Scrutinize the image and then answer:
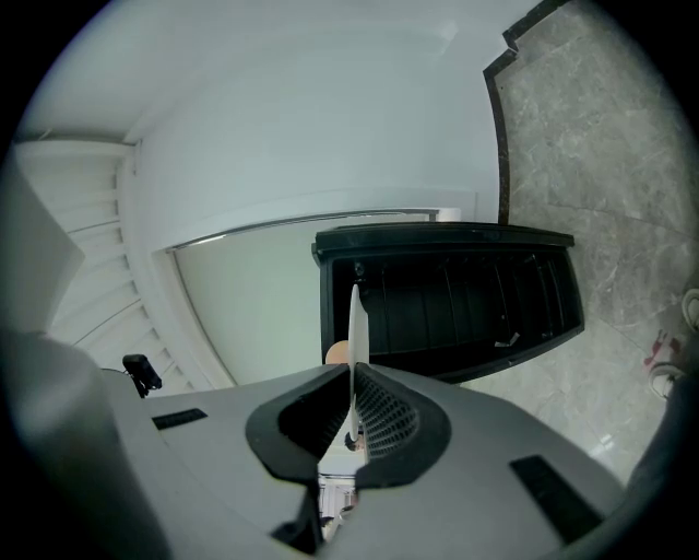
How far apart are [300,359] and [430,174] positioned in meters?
1.804

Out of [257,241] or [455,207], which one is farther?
[257,241]

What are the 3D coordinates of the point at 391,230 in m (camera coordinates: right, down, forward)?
(0.104, -0.129, 0.417)

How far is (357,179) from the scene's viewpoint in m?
0.803

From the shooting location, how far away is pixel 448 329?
0.705 metres

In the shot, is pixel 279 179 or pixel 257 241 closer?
pixel 279 179

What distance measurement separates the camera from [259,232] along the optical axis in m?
1.103

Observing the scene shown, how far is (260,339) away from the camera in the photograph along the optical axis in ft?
4.654

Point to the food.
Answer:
[336, 352]

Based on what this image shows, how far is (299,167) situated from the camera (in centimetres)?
78.6

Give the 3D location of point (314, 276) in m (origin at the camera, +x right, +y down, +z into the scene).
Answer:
(-0.285, -0.024, 1.215)

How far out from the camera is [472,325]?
0.695m

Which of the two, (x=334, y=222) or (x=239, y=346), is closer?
(x=334, y=222)

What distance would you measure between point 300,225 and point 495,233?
3.545 ft

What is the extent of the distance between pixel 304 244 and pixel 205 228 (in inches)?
28.79

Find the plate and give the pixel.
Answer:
(357, 318)

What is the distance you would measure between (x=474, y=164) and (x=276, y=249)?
1426mm

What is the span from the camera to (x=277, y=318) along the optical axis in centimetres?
133.7

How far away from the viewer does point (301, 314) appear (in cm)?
132.2
